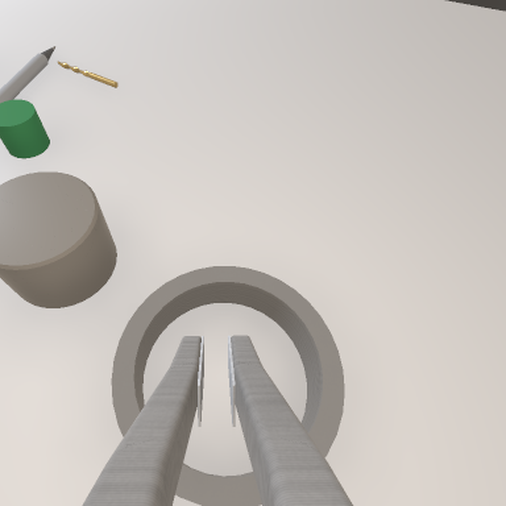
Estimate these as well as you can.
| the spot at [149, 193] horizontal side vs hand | left |
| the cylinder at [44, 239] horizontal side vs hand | left |
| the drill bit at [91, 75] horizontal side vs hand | left |
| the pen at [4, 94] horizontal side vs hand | left |
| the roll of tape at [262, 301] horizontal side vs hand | right |
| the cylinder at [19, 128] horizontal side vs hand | left |
